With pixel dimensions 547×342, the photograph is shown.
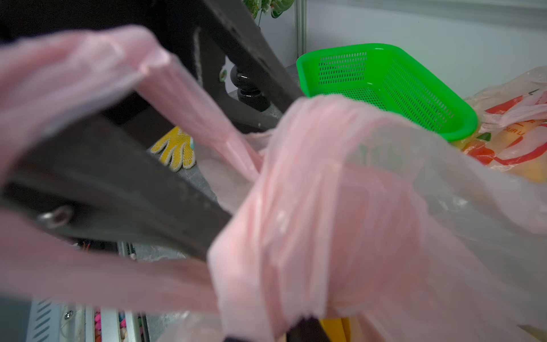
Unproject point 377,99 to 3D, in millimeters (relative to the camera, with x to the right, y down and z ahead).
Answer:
(278, -168, 520)

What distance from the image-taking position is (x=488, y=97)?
1.045ft

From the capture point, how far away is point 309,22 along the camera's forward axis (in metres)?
0.704

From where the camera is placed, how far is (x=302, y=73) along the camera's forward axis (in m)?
0.463

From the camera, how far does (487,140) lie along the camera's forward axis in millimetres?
279

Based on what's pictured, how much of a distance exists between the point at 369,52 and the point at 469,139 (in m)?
0.342

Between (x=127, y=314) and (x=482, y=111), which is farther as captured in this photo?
(x=482, y=111)

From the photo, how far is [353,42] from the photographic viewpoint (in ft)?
1.967

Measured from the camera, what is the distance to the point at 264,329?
61mm

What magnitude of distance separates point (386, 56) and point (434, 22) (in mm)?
105

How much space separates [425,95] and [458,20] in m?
0.173

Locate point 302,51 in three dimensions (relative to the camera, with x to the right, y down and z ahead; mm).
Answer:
(111, -431, 769)

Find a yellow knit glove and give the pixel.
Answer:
(176, 149)

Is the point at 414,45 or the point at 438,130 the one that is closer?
the point at 438,130

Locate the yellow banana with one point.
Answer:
[334, 329]

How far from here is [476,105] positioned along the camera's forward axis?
32.4cm

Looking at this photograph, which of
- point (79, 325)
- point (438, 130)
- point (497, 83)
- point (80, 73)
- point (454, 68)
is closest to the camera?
point (80, 73)

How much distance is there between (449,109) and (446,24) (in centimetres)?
22.7

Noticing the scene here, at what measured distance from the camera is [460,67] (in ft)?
1.406
